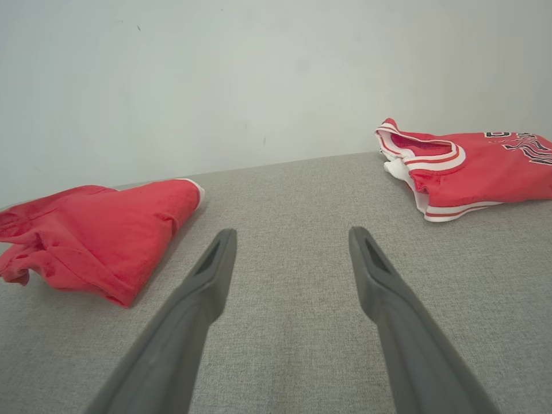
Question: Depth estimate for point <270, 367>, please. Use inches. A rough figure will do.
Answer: 7 in.

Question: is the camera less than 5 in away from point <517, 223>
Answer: No.

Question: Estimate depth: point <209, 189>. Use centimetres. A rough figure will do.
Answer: 41 cm.

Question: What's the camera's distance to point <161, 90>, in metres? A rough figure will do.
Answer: 0.62 m.

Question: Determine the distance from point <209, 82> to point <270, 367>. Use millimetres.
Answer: 570 mm.

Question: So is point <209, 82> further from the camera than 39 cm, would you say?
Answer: Yes.

